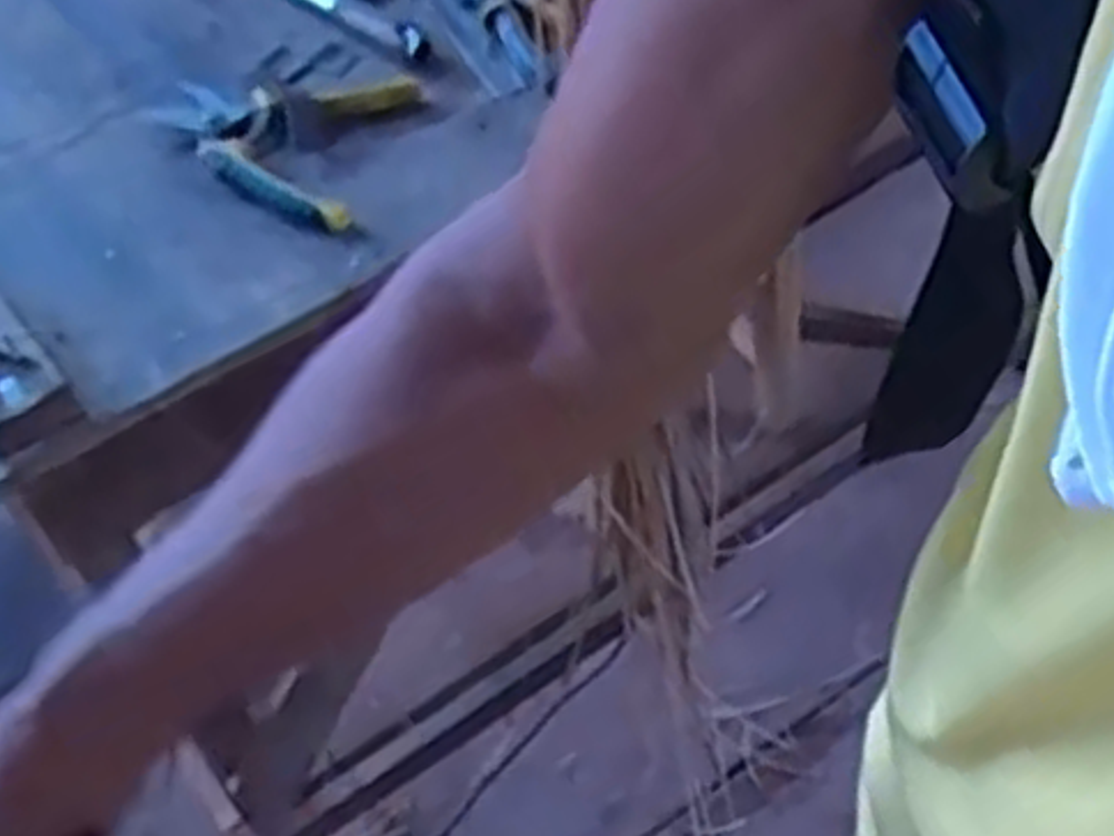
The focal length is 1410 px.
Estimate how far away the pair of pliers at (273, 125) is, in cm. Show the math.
Edges: (147, 116), (424, 105)
Real size across the view ≈ 17.7 cm
Size in pixels = √((424 − 147)² + (116 − 105)²) = 277 px
Depth = focal length × real size / size in pixels = 1410 × 17.7 / 277 = 90.1 cm
